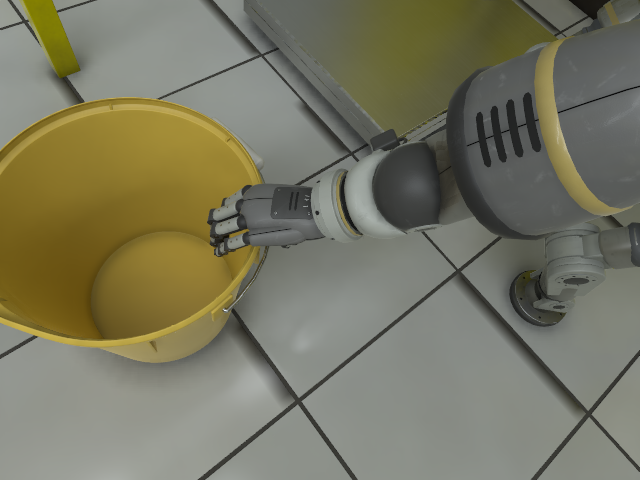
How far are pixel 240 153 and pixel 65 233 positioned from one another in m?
0.26

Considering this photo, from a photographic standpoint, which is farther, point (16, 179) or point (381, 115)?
point (381, 115)

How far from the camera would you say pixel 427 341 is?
27.96 inches

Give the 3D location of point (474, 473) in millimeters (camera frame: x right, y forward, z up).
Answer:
(217, 635, -328)

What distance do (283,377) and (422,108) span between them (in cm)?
52.6

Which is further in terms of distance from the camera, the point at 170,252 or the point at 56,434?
the point at 170,252

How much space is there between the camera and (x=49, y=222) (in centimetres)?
54.2

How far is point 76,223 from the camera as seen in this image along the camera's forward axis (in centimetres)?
59.0

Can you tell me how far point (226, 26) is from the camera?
3.101ft

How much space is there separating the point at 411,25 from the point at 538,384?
711 millimetres

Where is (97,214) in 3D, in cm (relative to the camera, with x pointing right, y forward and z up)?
(-30.3, 61.5, 3.5)

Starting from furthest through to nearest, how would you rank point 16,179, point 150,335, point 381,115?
point 381,115 > point 16,179 > point 150,335

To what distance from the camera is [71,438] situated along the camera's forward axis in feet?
1.90

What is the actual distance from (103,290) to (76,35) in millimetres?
535

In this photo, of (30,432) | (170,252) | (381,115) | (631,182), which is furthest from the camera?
(381,115)

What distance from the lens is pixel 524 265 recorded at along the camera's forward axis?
31.52 inches

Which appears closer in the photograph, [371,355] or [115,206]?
[115,206]

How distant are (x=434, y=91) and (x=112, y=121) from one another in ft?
1.89

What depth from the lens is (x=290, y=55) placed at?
886 mm

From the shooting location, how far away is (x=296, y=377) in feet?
2.15

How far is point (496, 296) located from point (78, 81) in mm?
836

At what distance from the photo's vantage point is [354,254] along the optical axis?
0.76 m

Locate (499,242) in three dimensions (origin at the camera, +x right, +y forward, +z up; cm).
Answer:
(32.3, 81.4, -0.4)
